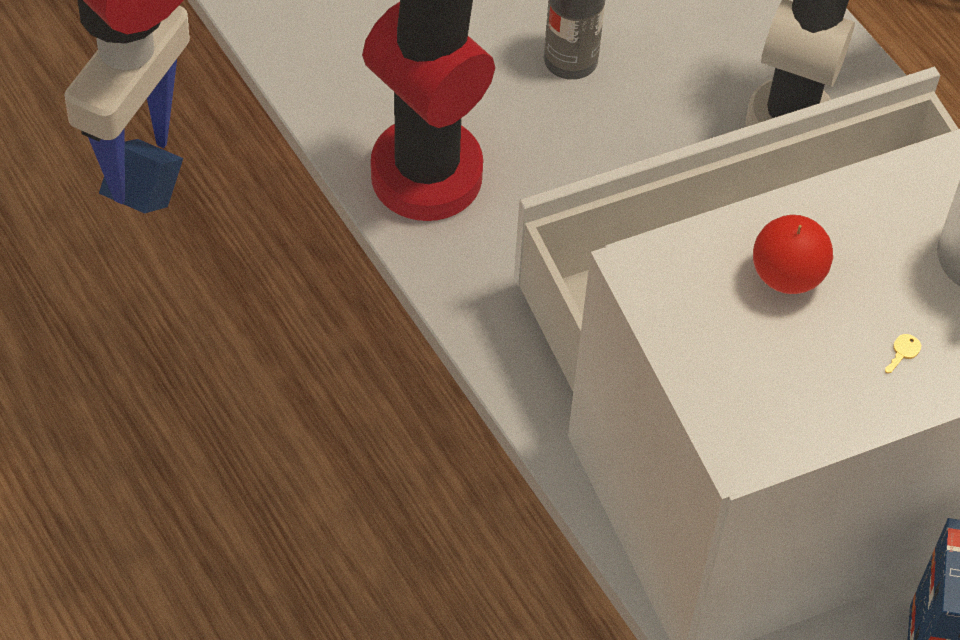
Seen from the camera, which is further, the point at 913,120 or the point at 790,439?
the point at 913,120

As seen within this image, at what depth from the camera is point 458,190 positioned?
2.324 meters

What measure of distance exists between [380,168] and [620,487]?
0.460 m

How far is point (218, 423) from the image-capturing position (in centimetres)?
306.9

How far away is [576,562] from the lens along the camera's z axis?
9.746ft

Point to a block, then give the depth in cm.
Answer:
[147, 176], 196.8 cm

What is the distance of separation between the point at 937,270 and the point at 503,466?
1.184 metres

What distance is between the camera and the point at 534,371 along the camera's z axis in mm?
2249

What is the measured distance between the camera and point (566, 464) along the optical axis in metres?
2.192

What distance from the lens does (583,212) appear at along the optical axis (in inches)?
86.81

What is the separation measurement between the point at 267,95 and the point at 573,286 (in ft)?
1.342

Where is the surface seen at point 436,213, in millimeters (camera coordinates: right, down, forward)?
(-45, -110, 2330)

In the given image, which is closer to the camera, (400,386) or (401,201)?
(401,201)

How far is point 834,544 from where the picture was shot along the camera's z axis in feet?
6.513

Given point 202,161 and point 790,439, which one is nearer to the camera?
point 790,439

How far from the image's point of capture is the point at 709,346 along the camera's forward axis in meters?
1.896

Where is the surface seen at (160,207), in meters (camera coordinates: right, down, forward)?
(-0.283, -0.100, 2.003)

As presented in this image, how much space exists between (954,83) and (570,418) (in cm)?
147.3
